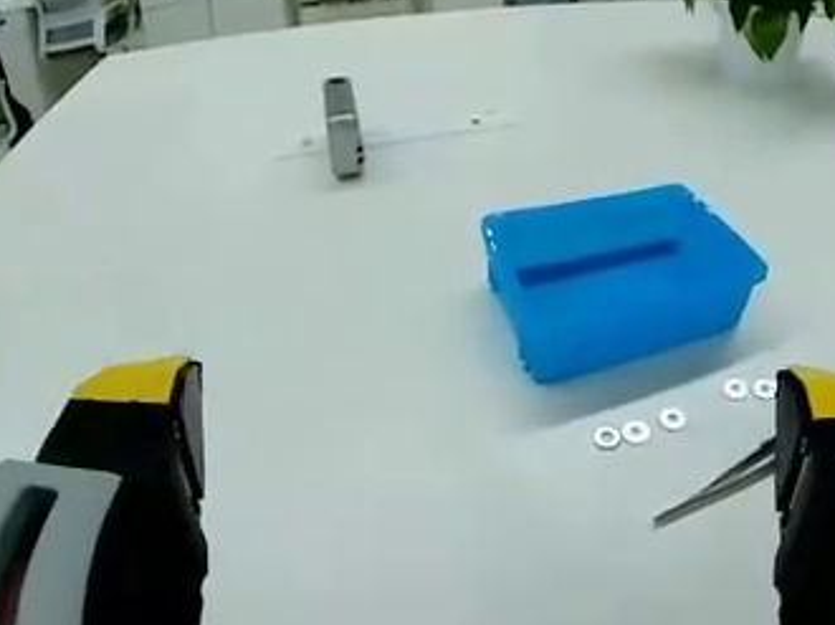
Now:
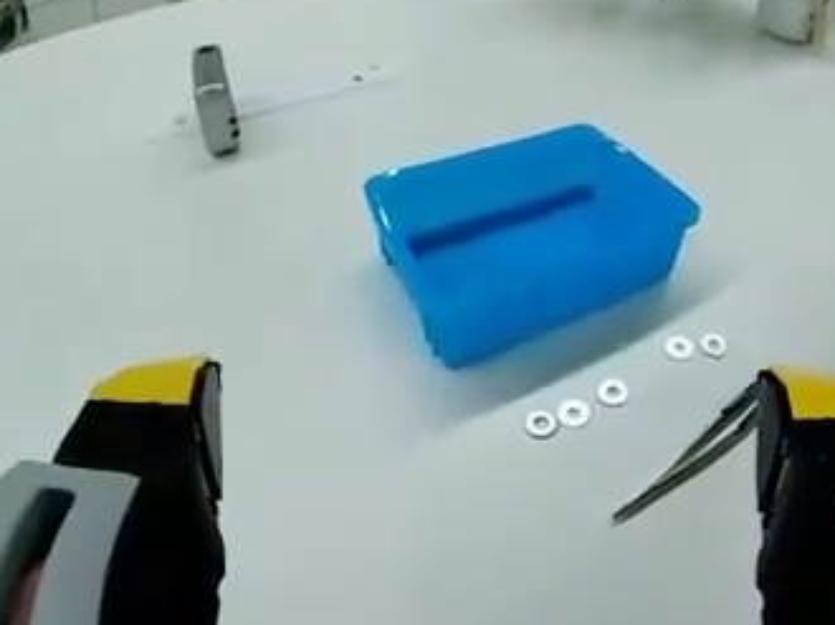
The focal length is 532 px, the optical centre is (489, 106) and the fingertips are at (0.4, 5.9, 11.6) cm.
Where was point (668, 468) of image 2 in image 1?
[709, 483]
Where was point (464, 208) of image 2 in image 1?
[565, 250]
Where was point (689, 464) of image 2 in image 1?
[729, 483]
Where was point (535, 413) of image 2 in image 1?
[602, 428]
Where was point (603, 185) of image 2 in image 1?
[687, 241]
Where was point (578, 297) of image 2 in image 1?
[655, 334]
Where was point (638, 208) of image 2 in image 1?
[716, 264]
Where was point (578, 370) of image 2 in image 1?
[646, 396]
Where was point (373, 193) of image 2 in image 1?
[487, 229]
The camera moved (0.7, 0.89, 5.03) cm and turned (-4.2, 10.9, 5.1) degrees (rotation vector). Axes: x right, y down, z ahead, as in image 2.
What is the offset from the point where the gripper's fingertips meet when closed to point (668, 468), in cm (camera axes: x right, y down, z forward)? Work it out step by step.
Match in image 1: (709, 483)
Lens distortion: too large to triangulate
Depth by eye ≈ 19.8 cm
Right of the camera ≈ 8.4 cm
Down from the camera ≈ 17.0 cm
From the fingertips = (right, down, depth) − fingertips = (8.4, 17.0, 19.8) − (0.4, 5.9, 11.6) = (8.0, 11.1, 8.2) cm
Between the fingers? no
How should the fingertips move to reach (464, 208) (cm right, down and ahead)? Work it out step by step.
Match in image 1: (565, 250)
Lens distortion: small
With the camera's turn undone = (565, 250) rotated by (4.2, -10.9, -5.1) degrees = (473, 205)
Parallax in x = 473 − 464 = 9 px, too small to triangulate
Depth by eye ≈ 35.3 cm
Right of the camera = (x − centre x) × depth ÷ focal length = (464 − 489) × 35.3 ÷ 532 = -1.7 cm
Down from the camera = (y − centre y) × depth ÷ focal length = (208 − 106) × 35.3 ÷ 532 = 6.8 cm
From the fingertips = (right, down, depth) − fingertips = (-1.7, 6.8, 35.3) − (0.4, 5.9, 11.6) = (-2.1, 0.9, 23.7) cm
Between the fingers? no
